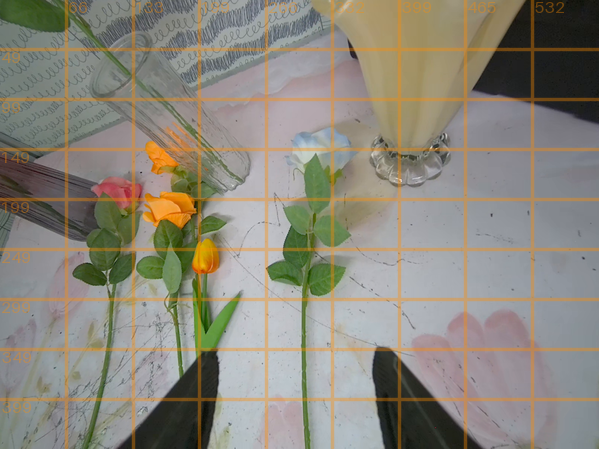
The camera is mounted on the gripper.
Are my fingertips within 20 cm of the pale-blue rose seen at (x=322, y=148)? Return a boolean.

False

